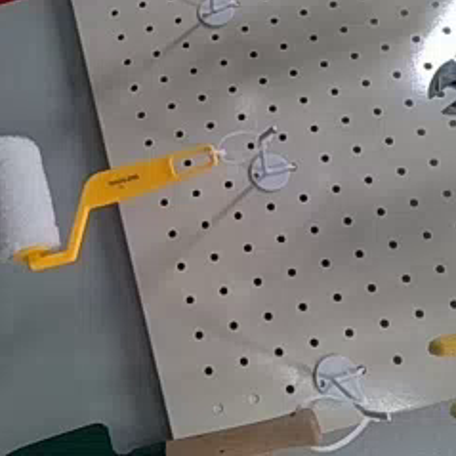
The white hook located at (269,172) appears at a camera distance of 35.6 centimetres.
